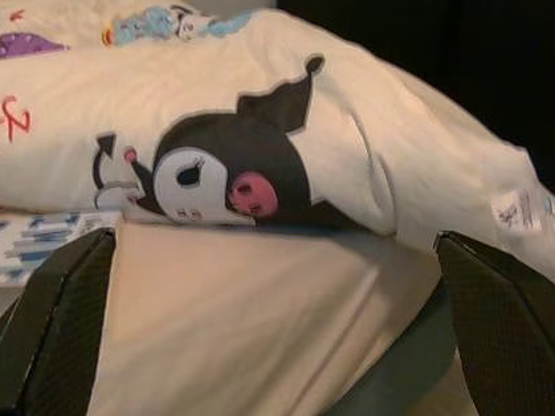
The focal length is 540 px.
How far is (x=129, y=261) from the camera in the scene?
1.332 feet

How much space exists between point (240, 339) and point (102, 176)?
172 millimetres

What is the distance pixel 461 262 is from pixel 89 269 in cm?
7.0

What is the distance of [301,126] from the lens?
41.6 cm

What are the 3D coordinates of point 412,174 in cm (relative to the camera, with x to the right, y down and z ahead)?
(9.7, -2.5, 40.3)

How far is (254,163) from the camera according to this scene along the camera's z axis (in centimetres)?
40.8

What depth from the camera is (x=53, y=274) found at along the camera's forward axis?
0.08m

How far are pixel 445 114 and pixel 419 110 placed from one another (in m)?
0.03

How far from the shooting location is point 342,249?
0.45 meters

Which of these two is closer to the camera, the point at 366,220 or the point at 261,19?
the point at 366,220

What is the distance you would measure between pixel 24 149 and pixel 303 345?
11.02 inches

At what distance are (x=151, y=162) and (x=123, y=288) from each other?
0.332 feet

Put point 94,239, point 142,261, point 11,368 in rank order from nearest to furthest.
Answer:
point 11,368
point 94,239
point 142,261

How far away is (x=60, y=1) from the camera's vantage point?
0.85 m

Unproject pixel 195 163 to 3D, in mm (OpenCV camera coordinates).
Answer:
(-64, -35, 413)

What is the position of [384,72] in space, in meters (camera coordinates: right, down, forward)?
(0.086, -0.111, 0.444)

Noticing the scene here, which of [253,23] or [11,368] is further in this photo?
[253,23]

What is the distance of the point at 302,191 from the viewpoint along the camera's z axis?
1.349 feet

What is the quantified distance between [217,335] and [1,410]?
0.32m

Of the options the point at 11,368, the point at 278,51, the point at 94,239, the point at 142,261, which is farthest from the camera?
the point at 278,51

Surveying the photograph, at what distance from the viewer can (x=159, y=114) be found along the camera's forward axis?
427mm

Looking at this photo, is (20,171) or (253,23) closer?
(20,171)

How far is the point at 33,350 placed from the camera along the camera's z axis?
71 mm
